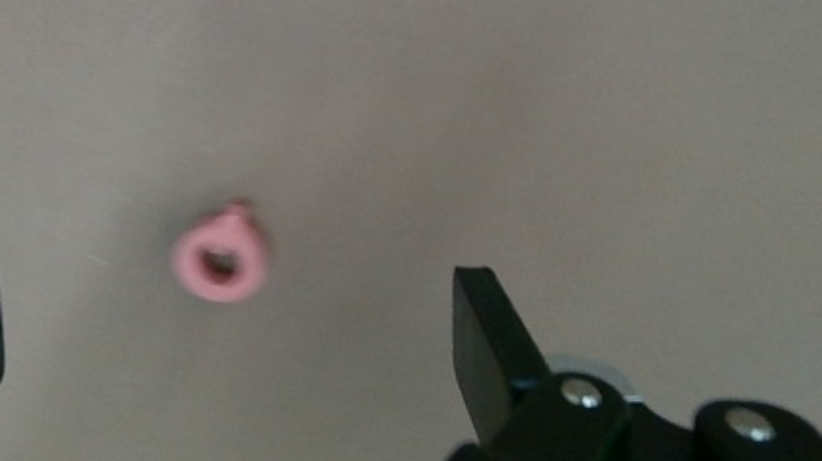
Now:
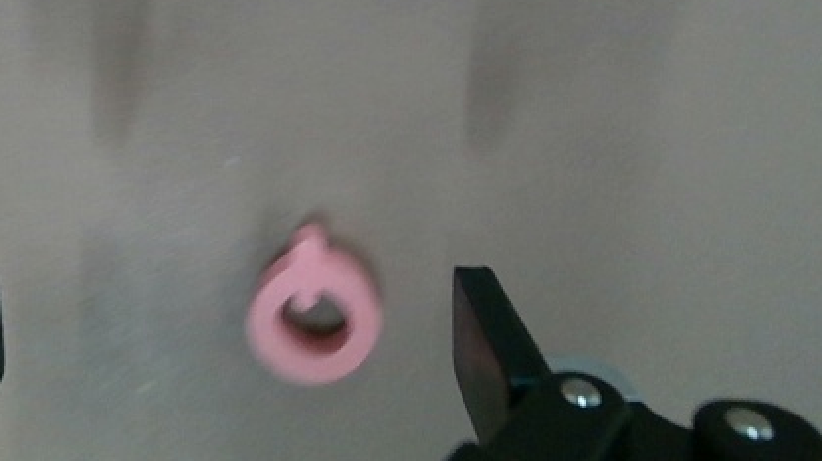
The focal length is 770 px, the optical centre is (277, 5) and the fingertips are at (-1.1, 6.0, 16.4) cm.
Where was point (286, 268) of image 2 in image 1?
[212, 226]
